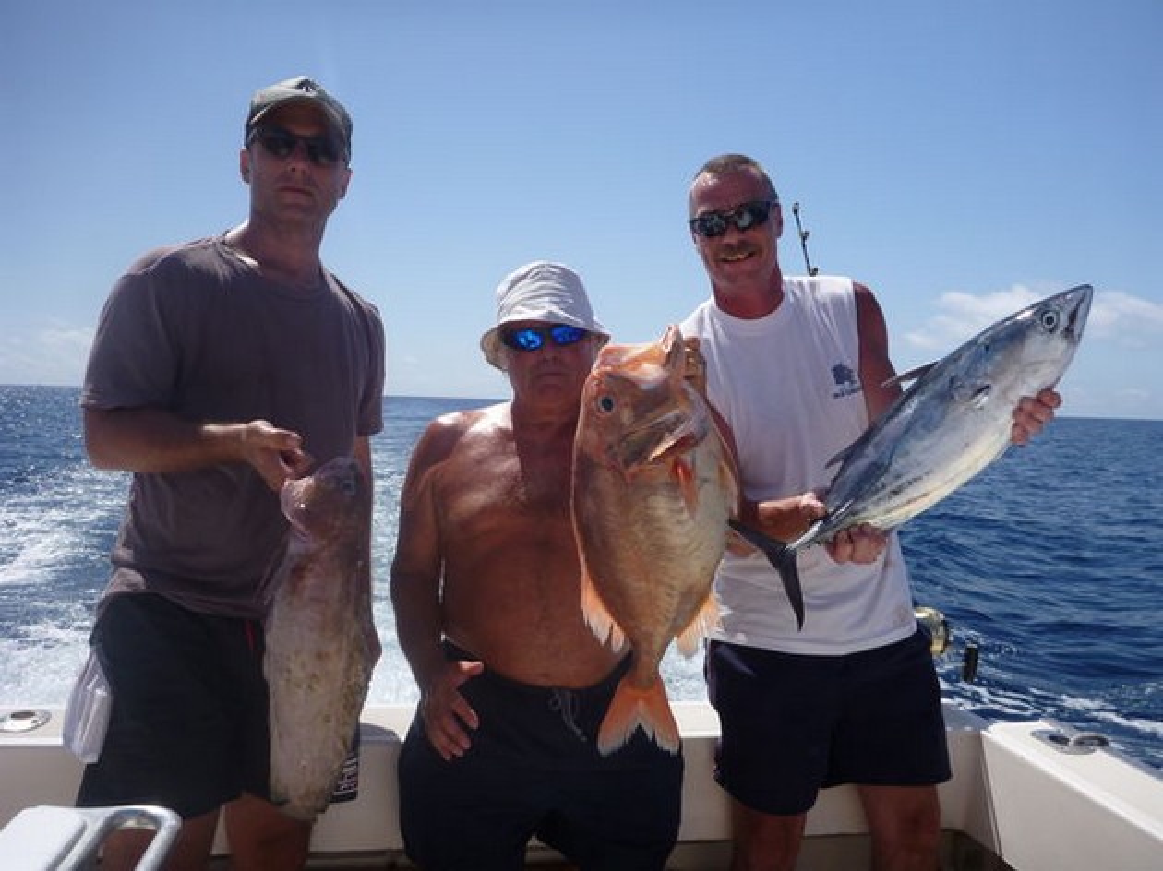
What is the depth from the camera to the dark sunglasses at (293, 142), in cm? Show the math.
Opposite edges: (246, 137), (343, 155)
Physical size across the view ~ 16.4 cm
Size in pixels = sqrt((343 - 246)**2 + (155 - 137)**2) = 99 px
Focal length ~ 940 px
Distance from the camera = focal length * physical size / size in pixels = 940 * 16.4 / 99 = 155.7 cm
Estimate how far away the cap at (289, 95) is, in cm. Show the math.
Opposite edges: (249, 103), (353, 126)
Physical size across the view ~ 17.6 cm
Size in pixels = sqrt((353 - 249)**2 + (126 - 103)**2) = 107 px
Distance from the camera = focal length * physical size / size in pixels = 940 * 17.6 / 107 = 154.6 cm
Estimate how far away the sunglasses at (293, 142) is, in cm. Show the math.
Opposite edges: (246, 137), (343, 155)
Physical size across the view ~ 16.4 cm
Size in pixels = sqrt((343 - 246)**2 + (155 - 137)**2) = 99 px
Distance from the camera = focal length * physical size / size in pixels = 940 * 16.4 / 99 = 155.7 cm
